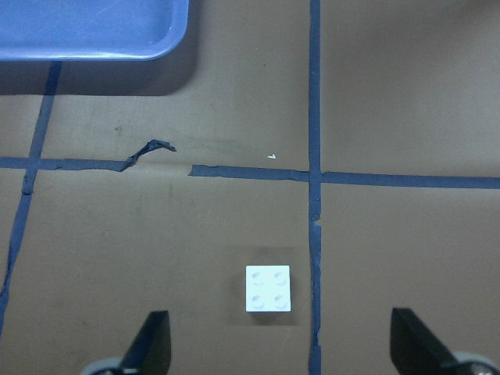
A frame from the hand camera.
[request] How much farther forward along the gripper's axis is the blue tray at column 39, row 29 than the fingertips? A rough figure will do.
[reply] Roughly 0.20 m.
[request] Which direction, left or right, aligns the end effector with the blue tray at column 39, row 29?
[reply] Left.
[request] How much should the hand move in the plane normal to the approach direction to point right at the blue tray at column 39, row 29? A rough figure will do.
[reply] 0.21 m to the left / 0.19 m up.
